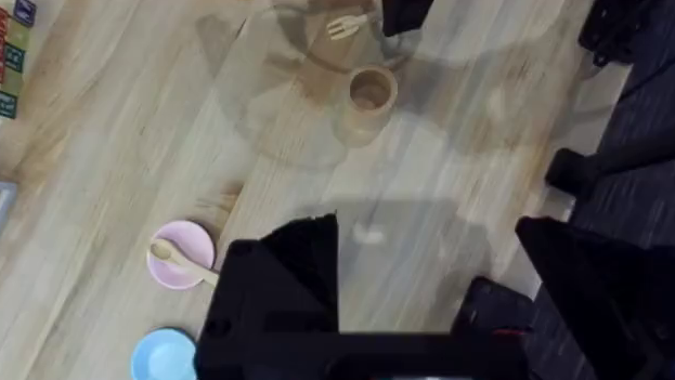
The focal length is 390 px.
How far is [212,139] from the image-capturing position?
0.482 meters

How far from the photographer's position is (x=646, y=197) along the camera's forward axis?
118.4cm

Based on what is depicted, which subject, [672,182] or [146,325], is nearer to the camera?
[146,325]

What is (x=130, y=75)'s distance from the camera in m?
0.497

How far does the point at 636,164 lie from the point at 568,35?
221 millimetres

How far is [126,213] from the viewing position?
0.477 m

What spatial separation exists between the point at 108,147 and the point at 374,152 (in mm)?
327

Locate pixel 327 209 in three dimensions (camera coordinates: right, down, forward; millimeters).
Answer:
(-11, 23, 464)

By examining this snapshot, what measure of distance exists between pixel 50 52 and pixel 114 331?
0.361m

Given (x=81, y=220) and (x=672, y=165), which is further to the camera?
(x=672, y=165)

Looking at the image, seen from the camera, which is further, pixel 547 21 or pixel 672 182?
pixel 672 182

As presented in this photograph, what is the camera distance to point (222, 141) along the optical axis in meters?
0.481

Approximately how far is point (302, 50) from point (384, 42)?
0.327 ft

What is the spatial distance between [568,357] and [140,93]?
4.214ft

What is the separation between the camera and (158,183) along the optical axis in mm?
479

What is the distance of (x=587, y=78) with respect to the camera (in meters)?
0.466

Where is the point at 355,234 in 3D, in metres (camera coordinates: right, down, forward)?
(0.022, 0.052, 0.459)

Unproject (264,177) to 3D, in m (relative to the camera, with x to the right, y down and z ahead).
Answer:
(-0.087, -0.015, 0.473)

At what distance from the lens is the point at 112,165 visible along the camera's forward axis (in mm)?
486

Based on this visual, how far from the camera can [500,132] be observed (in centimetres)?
46.4

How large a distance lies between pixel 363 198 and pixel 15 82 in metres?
0.457
